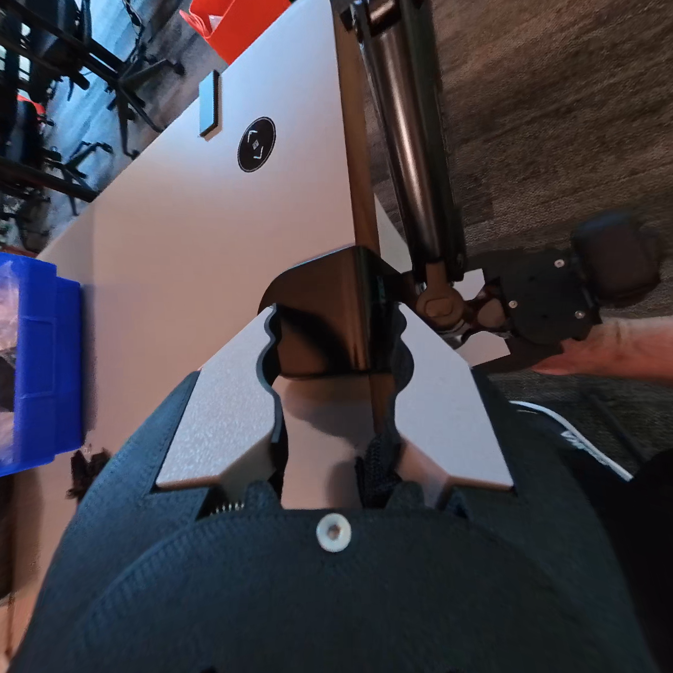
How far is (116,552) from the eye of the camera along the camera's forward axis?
5.0 centimetres

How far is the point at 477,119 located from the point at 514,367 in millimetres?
936

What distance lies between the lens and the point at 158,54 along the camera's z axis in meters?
1.940

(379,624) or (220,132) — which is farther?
(220,132)

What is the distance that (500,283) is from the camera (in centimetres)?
22.6

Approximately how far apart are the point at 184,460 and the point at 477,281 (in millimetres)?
239

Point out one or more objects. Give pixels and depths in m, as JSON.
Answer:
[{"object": "black pole", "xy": [408, 127], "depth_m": 0.118}, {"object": "black clamp bracket", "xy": [320, 291], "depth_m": 0.140}, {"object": "blue bin", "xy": [40, 364], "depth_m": 0.272}, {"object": "round black disc", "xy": [256, 143], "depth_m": 0.183}, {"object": "pale table", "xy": [175, 225], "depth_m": 0.229}, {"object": "small grey block", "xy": [210, 105], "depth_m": 0.208}]

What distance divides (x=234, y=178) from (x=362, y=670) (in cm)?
22.8

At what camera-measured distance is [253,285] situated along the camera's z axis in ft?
0.574

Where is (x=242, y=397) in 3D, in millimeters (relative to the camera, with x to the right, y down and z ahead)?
(-27, 18, 81)

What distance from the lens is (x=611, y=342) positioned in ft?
0.724

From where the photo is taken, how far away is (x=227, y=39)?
1129 mm

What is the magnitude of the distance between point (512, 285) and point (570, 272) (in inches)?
1.48

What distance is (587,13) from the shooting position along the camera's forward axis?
70.1 centimetres

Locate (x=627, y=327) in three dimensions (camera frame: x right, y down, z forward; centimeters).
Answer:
(23.1, -0.7, 22.4)

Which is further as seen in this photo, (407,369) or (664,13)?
(664,13)

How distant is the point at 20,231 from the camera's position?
124.48 inches

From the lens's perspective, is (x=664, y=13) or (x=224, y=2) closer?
(x=664, y=13)
